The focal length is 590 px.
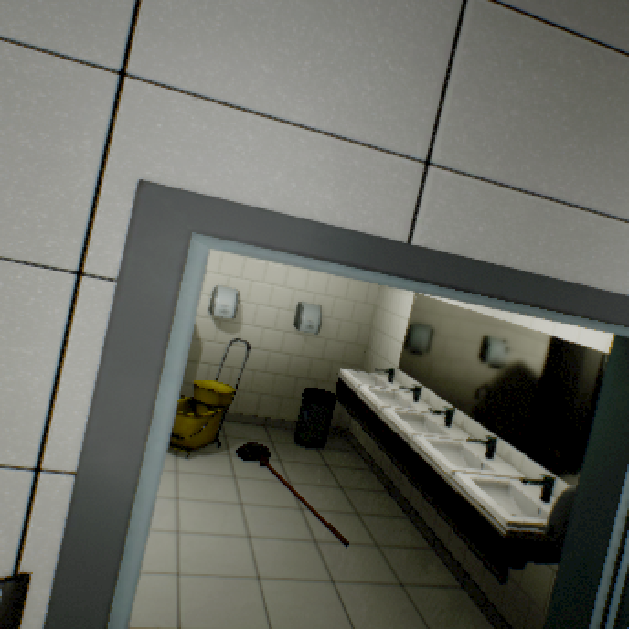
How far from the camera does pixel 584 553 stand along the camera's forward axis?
6.74 feet

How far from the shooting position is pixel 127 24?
1.37m

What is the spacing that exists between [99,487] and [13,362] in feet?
1.21

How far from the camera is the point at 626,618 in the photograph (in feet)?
6.28

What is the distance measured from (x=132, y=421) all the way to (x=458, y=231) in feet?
3.31

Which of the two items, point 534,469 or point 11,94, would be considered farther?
point 534,469

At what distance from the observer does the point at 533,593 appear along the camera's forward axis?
3574 millimetres

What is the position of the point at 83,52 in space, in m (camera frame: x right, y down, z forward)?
(-0.54, -0.62, 1.36)

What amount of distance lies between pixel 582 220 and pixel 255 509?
378cm

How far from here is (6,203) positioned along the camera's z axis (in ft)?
4.52

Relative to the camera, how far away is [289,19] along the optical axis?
4.75 ft

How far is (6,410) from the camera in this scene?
1457mm

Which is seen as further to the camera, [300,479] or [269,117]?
[300,479]

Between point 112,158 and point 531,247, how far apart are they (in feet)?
3.90

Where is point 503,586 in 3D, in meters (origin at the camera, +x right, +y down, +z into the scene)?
(1.23, 1.73, 3.85)

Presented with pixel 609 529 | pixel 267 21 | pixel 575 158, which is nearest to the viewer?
pixel 267 21

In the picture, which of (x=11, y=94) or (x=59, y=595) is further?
(x=59, y=595)

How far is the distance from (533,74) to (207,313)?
5.26 meters

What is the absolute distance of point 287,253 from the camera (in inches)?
60.0

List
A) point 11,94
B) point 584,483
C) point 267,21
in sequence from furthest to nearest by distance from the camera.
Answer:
point 584,483 > point 267,21 > point 11,94

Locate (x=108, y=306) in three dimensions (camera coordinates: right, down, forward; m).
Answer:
(-0.50, -0.03, 1.47)

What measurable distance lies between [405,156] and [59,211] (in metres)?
0.89

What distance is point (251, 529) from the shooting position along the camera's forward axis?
447cm
